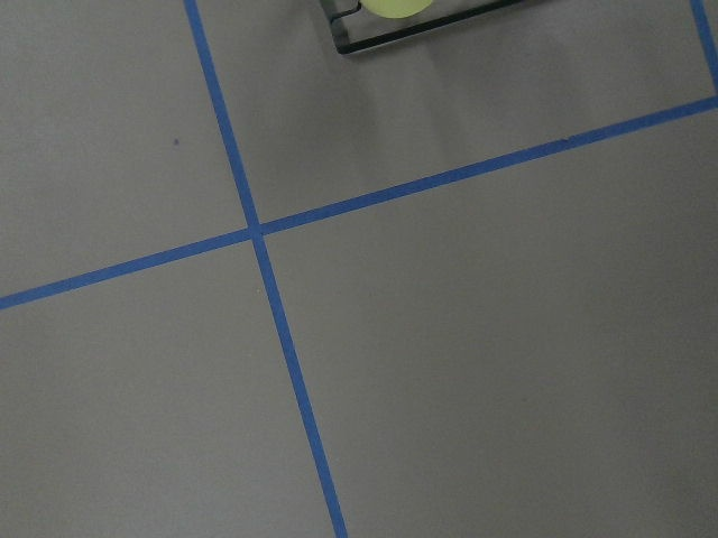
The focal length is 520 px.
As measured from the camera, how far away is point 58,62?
444 millimetres

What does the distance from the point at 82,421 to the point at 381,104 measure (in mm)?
372

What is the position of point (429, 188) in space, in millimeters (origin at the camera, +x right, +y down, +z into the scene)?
(58, -69, 434)

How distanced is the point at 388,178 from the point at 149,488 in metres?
0.33

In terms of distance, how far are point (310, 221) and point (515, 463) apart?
266mm

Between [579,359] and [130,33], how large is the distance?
46.7 centimetres

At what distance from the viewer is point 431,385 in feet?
1.43

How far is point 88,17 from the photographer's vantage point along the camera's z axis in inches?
17.44

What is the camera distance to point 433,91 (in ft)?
1.42

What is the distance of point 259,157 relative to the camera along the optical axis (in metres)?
0.44

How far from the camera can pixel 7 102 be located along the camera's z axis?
446 millimetres

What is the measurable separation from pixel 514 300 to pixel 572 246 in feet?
0.22

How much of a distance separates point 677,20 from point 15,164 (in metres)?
0.57

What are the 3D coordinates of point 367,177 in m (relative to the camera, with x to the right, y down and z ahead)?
(0.007, -0.078, 0.436)

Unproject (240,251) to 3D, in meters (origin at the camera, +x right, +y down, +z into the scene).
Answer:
(-0.100, -0.017, 0.440)

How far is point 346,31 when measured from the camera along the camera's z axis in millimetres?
432

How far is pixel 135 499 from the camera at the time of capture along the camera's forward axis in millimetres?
446

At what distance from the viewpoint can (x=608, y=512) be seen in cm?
43.2
